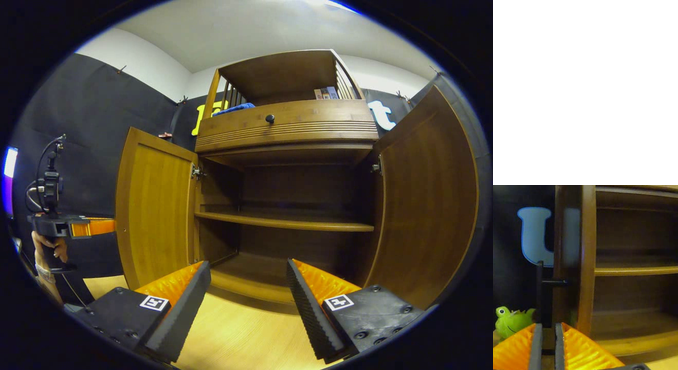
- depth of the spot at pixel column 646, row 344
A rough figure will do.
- 589 millimetres
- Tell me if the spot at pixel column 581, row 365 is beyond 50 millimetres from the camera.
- Yes
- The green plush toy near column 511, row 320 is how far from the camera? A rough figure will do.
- 506 millimetres
